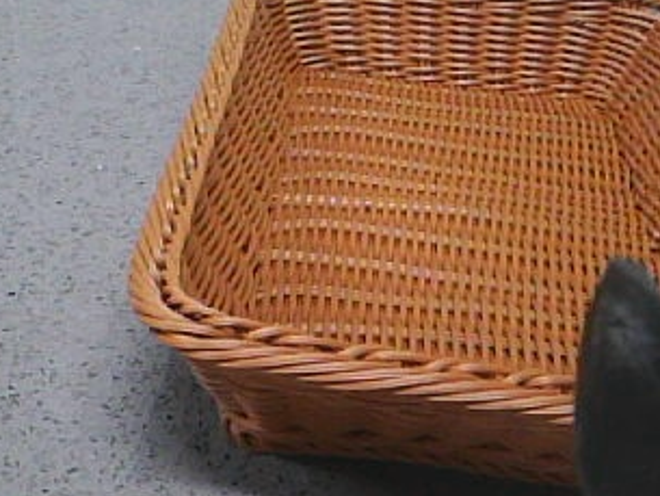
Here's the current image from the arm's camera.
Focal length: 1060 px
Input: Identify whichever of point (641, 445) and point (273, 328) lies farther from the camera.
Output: Point (273, 328).
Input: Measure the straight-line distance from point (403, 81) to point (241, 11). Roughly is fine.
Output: ~123 mm.
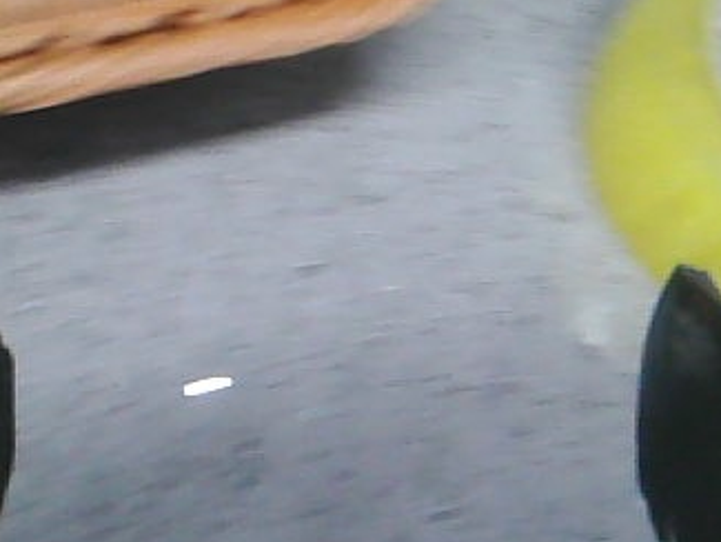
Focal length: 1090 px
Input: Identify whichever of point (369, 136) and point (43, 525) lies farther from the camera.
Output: Point (369, 136).
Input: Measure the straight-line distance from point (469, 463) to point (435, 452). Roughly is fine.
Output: ~8 mm.
